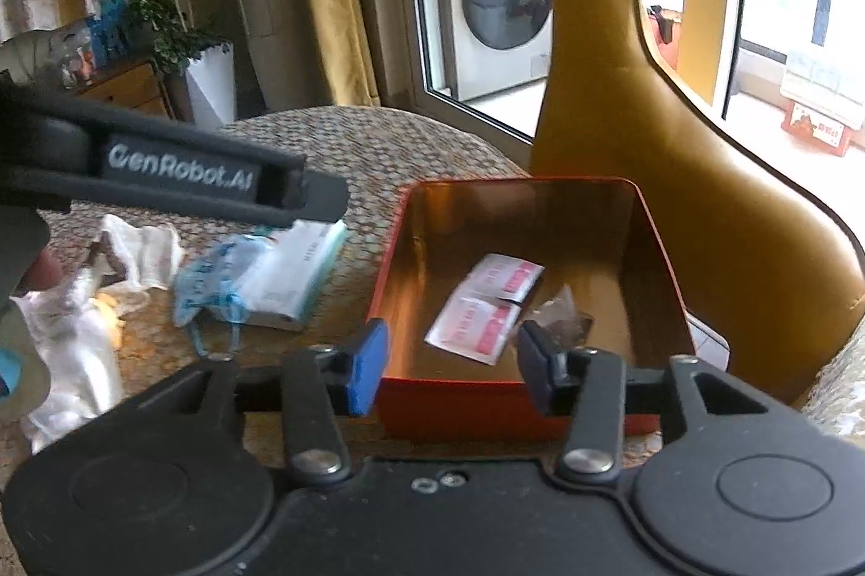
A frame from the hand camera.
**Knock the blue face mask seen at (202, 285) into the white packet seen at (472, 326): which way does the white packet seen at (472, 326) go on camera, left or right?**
Right

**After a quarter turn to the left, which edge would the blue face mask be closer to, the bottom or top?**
Bottom

